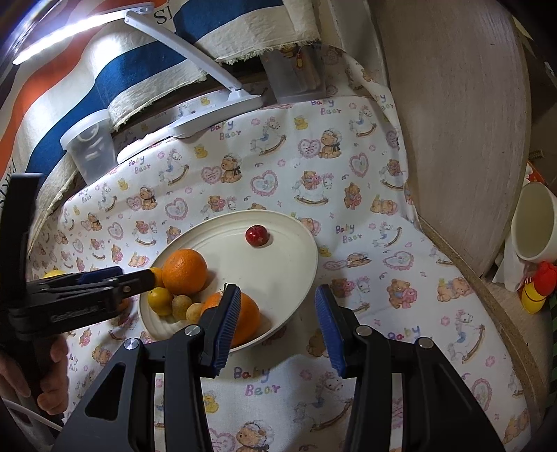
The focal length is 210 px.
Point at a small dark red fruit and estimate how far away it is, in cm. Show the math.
Location: (258, 234)
Edge pixels: (246, 240), (267, 231)
Span in the image = √((267 − 246)² + (240 − 231)²) = 23 px
Physical span ≈ 2.7 cm
Distance from the camera = focal length × physical span ÷ span in the image = 210 × 2.7 ÷ 23 = 24.7 cm
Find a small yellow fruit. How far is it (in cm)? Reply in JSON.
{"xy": [159, 298], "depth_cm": 17.5}
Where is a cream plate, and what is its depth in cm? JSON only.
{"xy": [275, 273], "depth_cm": 20.8}
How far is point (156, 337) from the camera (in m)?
0.147
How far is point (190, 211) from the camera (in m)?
0.285
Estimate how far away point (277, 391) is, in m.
0.119
